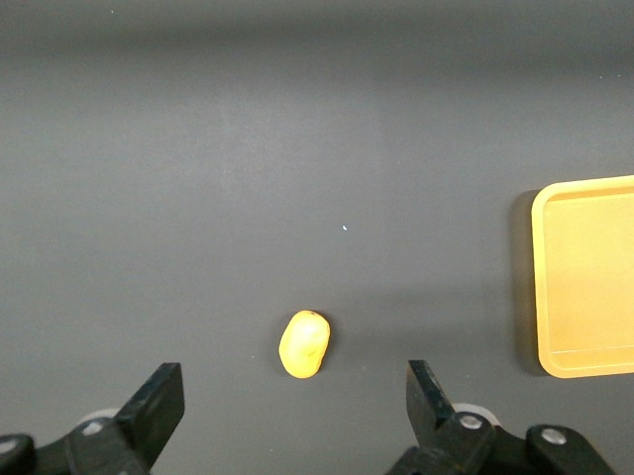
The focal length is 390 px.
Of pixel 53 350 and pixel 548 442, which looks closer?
pixel 548 442

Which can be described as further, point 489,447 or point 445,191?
point 445,191

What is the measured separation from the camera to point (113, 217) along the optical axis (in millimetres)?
534

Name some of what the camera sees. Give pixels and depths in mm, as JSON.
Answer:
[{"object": "tray", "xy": [586, 282], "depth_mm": 521}, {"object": "potato", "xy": [304, 344], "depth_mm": 488}]

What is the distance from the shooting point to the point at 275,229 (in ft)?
1.74

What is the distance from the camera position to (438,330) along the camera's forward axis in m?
0.54

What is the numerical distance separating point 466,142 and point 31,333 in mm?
672

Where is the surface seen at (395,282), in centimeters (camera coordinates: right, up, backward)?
(10.5, -5.7, -53.4)

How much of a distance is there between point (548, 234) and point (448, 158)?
0.17 m

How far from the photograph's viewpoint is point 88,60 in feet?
1.69

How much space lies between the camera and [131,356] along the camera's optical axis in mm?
551

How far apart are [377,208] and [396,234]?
0.04 meters

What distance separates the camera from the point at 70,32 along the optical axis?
0.51 m

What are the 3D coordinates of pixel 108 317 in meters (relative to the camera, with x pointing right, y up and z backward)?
(-0.303, -0.108, -0.546)

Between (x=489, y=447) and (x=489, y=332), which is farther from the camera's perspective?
(x=489, y=332)

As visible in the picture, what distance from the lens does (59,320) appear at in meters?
0.55

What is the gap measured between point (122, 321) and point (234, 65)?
15.36 inches

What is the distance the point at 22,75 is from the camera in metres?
0.52
